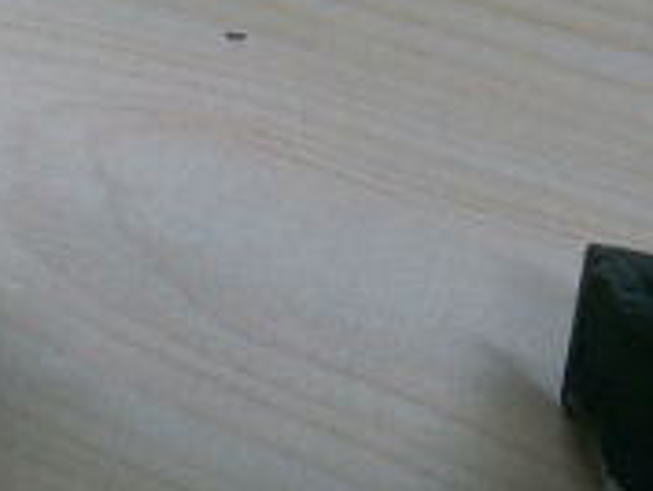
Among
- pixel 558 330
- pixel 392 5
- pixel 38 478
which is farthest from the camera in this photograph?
pixel 392 5

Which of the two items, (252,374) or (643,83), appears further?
(643,83)

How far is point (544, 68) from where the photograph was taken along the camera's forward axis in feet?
0.450

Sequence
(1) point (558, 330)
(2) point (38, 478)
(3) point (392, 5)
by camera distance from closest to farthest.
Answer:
1. (2) point (38, 478)
2. (1) point (558, 330)
3. (3) point (392, 5)

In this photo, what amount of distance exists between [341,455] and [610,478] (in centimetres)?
3.3

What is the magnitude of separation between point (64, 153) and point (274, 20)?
43 millimetres

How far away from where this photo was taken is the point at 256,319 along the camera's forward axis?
0.108 meters

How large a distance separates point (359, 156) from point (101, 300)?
0.044m

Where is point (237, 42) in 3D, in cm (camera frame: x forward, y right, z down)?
(12.9, -1.5, -3.3)

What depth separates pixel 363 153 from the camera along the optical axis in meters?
0.123

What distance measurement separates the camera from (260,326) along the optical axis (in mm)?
107

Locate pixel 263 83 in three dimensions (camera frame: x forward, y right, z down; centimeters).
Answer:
(12.7, -1.0, -2.6)

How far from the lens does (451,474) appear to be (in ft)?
0.337

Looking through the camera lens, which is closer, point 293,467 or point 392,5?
point 293,467

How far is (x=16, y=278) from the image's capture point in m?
0.104

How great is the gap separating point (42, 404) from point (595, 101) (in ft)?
0.316

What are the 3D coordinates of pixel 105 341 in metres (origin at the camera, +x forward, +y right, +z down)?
(0.102, -0.029, 0.013)

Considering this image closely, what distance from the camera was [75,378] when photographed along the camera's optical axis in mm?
99

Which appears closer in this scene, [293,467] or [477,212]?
[293,467]

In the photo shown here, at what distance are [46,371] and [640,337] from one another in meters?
0.067

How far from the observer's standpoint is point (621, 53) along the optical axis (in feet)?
0.464

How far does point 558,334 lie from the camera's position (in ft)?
0.376
